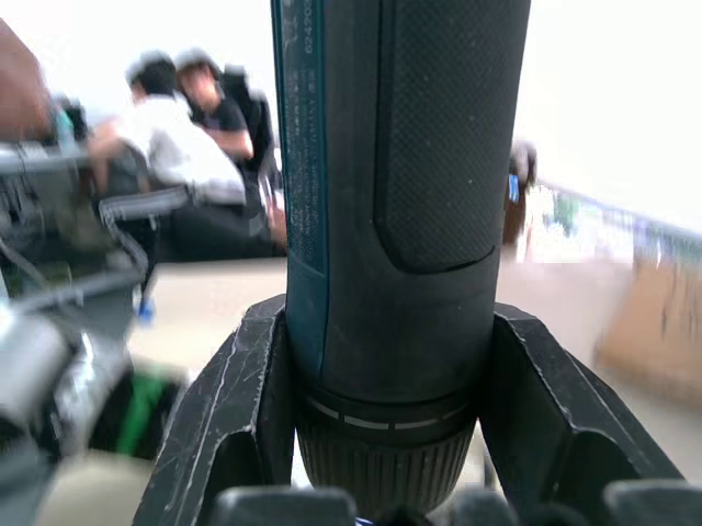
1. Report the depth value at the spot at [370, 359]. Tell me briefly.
Depth: 0.067 metres.
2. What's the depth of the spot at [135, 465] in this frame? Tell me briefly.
The camera is 0.249 metres from the spot at [135, 465].
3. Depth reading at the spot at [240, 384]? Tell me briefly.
Somewhere near 0.062 metres.
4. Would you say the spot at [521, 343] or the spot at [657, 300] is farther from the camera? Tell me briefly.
Farther: the spot at [657, 300]
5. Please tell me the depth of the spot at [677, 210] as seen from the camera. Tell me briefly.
Its depth is about 0.874 metres.
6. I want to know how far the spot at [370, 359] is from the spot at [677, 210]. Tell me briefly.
I get 1.050 metres.
